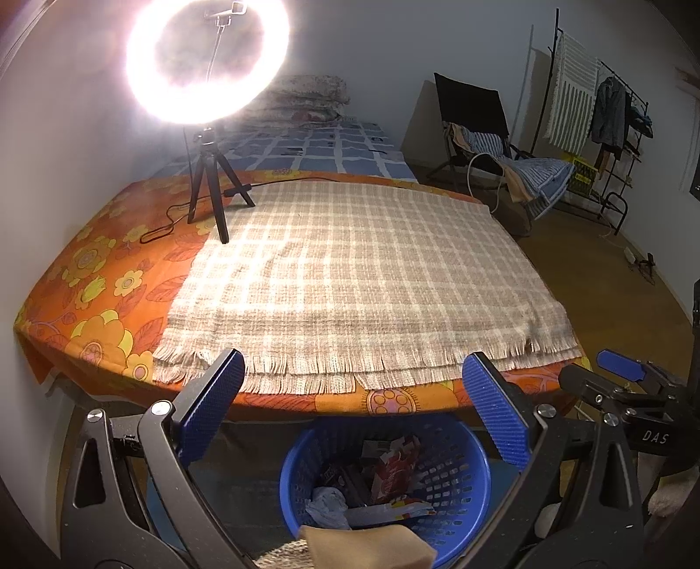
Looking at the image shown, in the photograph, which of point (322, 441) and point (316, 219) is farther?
point (316, 219)

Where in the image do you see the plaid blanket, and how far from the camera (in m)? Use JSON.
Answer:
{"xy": [350, 272], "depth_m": 0.412}

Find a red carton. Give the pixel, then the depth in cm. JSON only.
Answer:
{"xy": [396, 471], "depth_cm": 33.0}

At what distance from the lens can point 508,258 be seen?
514 mm

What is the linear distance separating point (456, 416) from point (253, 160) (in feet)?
3.155

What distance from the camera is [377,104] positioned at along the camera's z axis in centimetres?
164.5

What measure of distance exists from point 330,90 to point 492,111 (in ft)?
3.709

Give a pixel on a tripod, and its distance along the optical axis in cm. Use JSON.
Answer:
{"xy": [210, 184], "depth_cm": 40.3}

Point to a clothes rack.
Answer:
[625, 79]

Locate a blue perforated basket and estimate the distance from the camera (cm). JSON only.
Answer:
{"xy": [451, 477], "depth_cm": 30.4}

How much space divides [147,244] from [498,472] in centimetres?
89.1

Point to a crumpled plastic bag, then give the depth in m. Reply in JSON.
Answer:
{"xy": [326, 508], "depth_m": 0.320}

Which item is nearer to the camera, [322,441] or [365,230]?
[322,441]

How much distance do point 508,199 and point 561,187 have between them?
75.4 cm

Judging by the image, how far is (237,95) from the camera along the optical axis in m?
0.334

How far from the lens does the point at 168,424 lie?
60 millimetres

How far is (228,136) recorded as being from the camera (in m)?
1.187

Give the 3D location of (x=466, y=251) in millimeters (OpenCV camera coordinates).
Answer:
(229, -51, 502)

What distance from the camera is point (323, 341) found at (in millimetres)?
318

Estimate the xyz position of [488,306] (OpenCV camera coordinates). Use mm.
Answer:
(220, 47, 389)

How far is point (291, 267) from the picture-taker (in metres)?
0.405

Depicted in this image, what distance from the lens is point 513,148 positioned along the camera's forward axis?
1394mm
